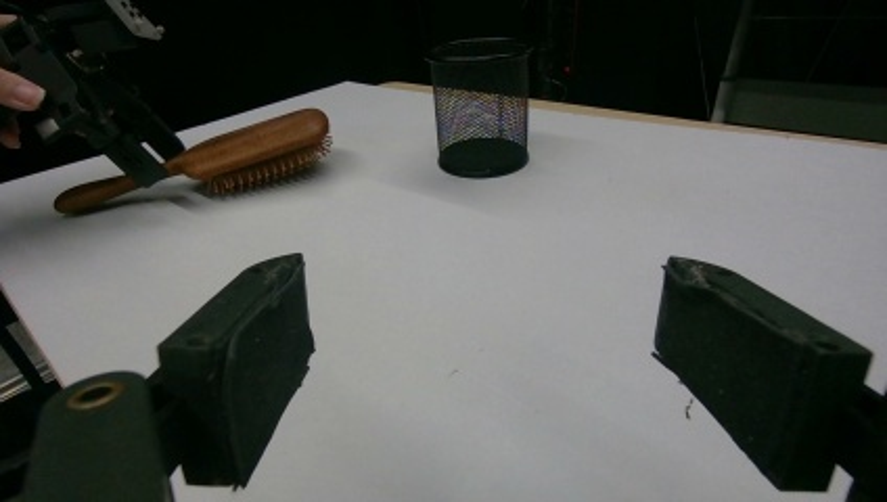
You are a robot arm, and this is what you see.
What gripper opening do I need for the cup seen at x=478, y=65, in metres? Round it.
0.07 metres

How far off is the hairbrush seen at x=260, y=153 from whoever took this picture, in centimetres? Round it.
38 centimetres

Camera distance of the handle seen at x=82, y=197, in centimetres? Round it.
39 centimetres

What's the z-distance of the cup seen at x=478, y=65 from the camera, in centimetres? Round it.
34 centimetres

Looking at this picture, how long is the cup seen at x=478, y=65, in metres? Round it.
0.12 metres

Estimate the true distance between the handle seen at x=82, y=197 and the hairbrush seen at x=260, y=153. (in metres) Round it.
0.16 metres

